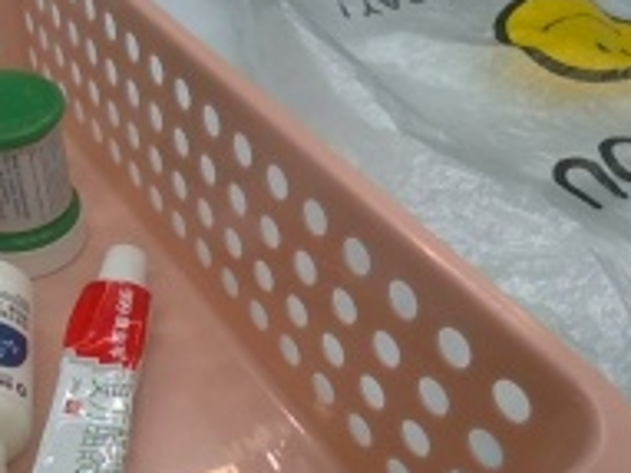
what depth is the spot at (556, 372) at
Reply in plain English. Somewhere near 124 mm.
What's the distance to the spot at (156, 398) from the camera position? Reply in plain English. The spot at (156, 398) sits about 203 mm away.
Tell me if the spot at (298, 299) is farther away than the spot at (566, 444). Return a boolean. true
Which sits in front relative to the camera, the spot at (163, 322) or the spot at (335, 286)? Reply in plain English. Pretty sure it's the spot at (335, 286).
